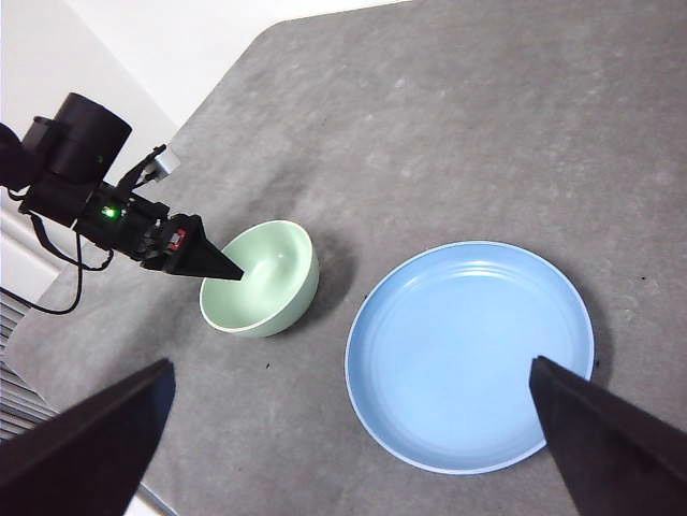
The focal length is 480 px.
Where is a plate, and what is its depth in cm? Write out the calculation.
Pixel: (472, 355)
Opposite edges: (397, 458), (535, 254)
Size in the image = √((535 - 397)² + (458 - 254)²) = 246 px
True size ≈ 19.6 cm
Distance = focal length × true size / size in the image = 480 × 19.6 / 246 = 38.2 cm
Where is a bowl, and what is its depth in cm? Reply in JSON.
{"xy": [263, 280], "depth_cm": 54.7}
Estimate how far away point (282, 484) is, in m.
0.41
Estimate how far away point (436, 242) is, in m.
0.48
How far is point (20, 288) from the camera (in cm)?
131.4
